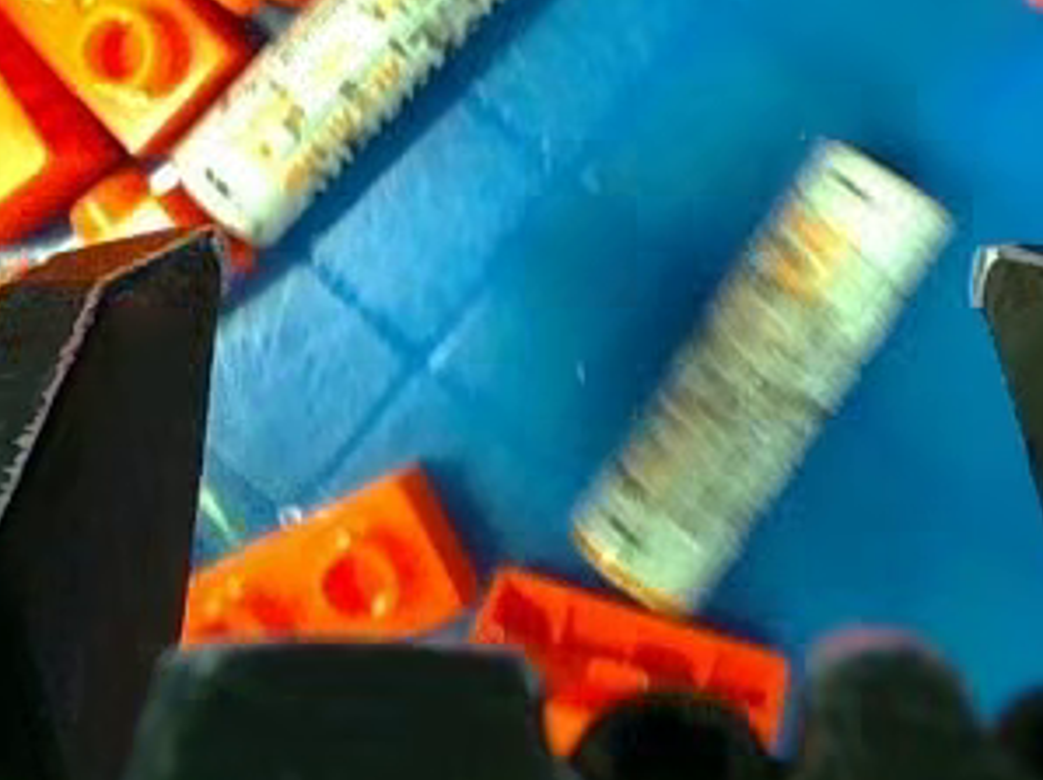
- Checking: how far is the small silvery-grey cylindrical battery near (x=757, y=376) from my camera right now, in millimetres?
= 132
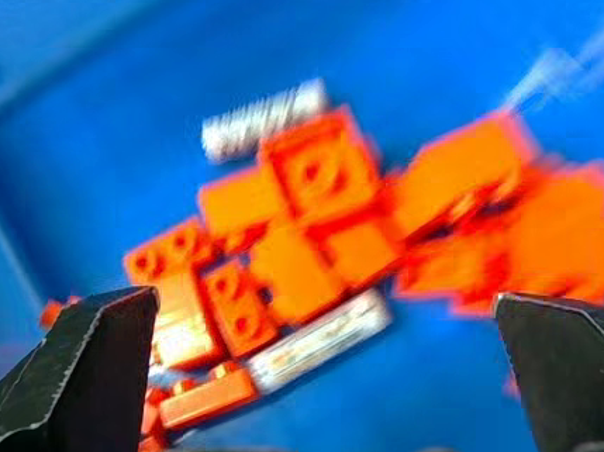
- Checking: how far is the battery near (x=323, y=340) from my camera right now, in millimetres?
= 173
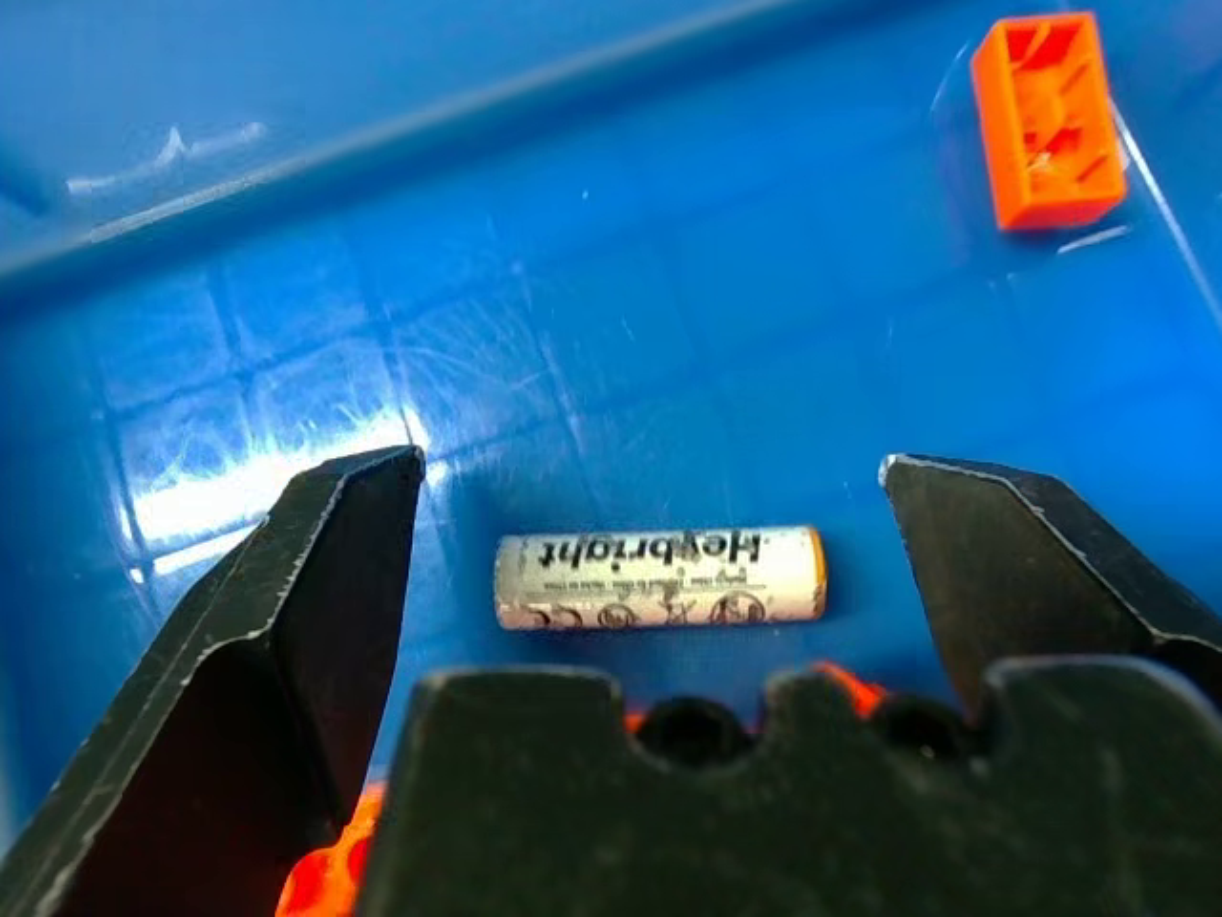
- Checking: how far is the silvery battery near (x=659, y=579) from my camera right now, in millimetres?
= 101
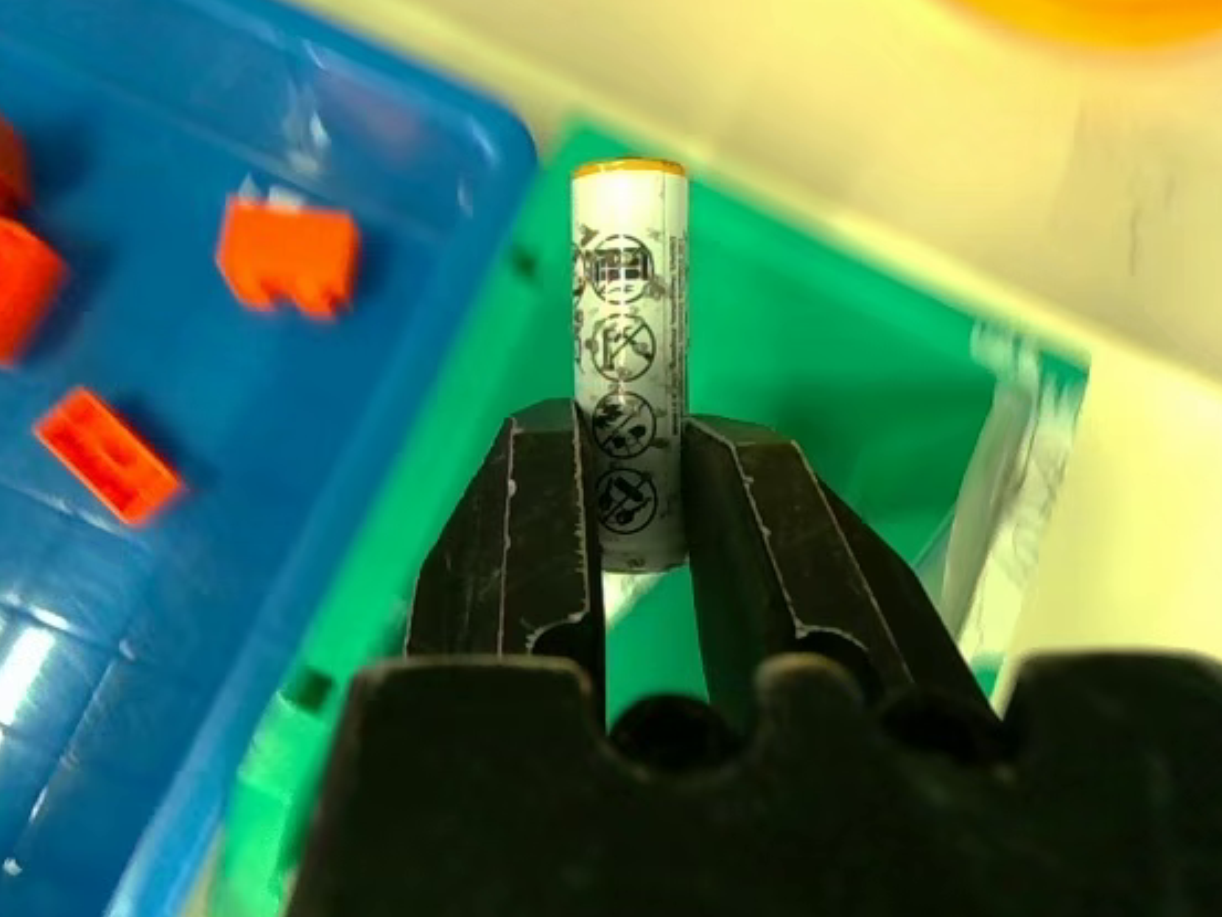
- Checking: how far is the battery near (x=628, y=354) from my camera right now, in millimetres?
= 101
